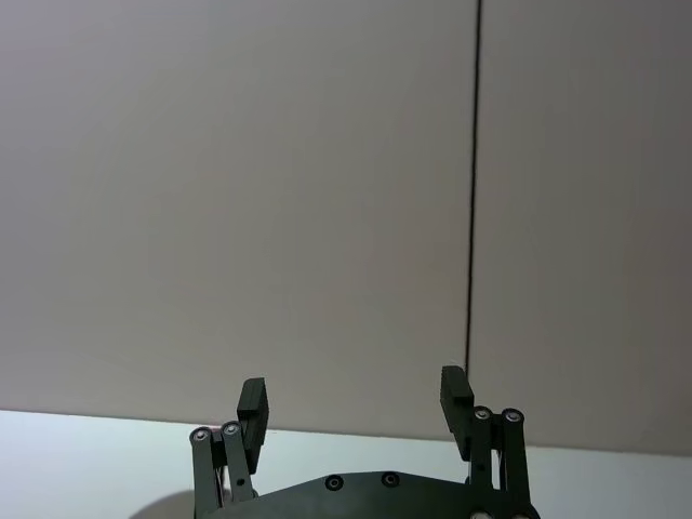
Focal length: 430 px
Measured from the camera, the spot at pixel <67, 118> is 42 cm away.
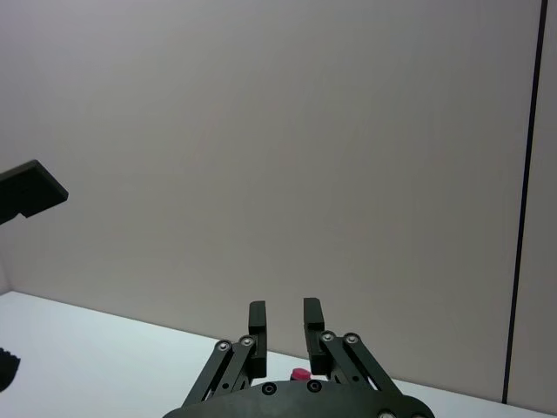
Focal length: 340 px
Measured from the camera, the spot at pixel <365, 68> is 35 cm away.
